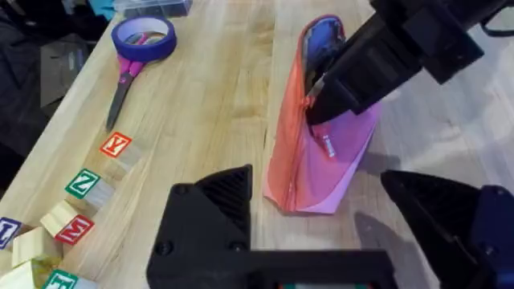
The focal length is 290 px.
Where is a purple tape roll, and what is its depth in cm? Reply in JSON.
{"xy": [154, 51], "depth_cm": 45.2}
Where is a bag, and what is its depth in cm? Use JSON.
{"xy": [318, 151], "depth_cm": 26.4}
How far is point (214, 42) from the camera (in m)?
0.479
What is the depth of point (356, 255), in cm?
10.5
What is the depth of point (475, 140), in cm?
32.0
